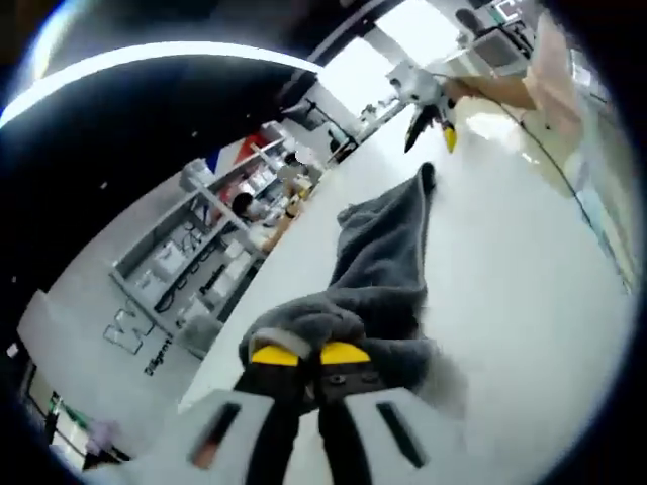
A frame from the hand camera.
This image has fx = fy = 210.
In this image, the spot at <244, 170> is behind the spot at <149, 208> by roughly 128 centimetres.
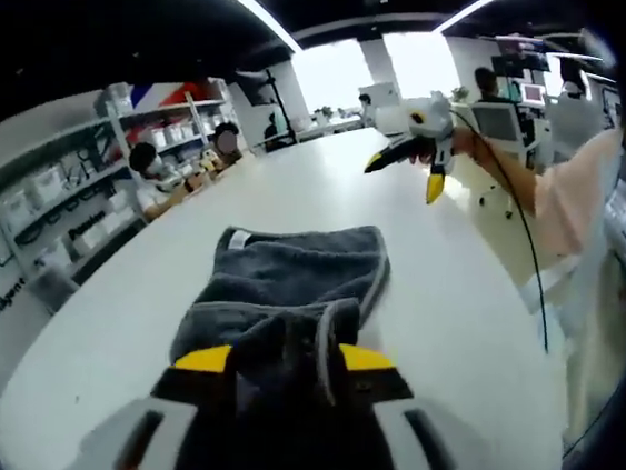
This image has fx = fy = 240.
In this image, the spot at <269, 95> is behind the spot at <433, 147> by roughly 147 centimetres.
